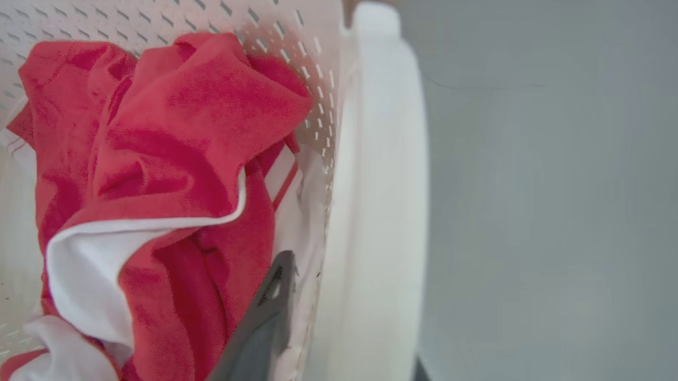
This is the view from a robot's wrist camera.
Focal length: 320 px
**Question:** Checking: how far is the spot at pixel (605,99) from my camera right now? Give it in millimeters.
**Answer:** 189 mm

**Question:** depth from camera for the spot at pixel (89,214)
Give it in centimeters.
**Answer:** 9.9 cm

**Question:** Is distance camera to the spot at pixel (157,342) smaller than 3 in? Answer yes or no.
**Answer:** No

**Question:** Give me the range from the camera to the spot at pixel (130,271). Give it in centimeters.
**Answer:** 10.1 cm

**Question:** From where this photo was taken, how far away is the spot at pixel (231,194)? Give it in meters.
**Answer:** 0.112 m

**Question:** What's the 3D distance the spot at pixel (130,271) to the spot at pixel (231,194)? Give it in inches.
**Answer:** 1.7 in

